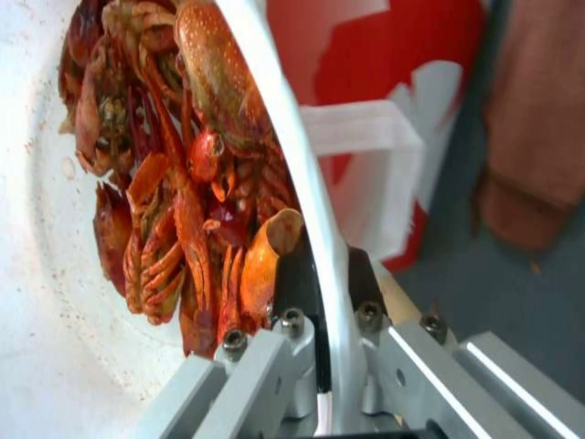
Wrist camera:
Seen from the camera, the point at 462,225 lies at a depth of 387 millimeters.
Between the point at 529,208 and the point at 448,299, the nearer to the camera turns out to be the point at 529,208.
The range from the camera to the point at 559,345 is 324 millimeters.
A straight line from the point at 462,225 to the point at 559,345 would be 134 millimeters long.
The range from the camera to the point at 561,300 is 316 millimeters.
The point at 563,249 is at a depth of 302 millimeters.
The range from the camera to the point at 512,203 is 321 millimeters.
